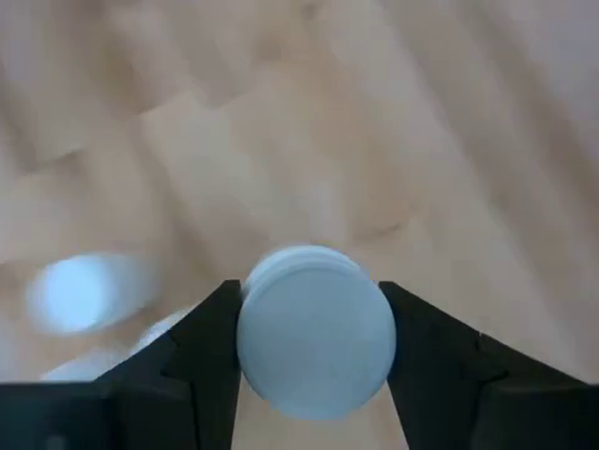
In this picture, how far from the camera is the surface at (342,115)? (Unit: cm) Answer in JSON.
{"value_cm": 26.8}
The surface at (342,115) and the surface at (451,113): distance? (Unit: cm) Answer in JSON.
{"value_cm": 7.1}
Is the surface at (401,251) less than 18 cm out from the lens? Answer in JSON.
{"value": false}
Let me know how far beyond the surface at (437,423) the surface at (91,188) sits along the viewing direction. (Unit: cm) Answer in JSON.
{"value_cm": 18.0}
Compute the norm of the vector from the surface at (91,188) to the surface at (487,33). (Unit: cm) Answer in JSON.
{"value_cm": 28.1}
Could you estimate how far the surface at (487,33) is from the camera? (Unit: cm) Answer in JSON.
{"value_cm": 27.7}
